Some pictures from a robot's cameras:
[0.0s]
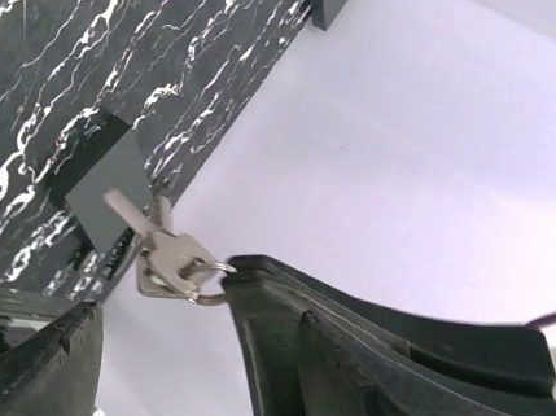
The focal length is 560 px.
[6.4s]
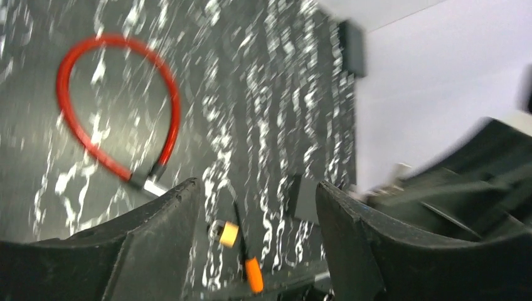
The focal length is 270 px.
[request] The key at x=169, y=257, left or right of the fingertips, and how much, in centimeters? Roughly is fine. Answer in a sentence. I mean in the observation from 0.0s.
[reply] That's 1 centimeter left.
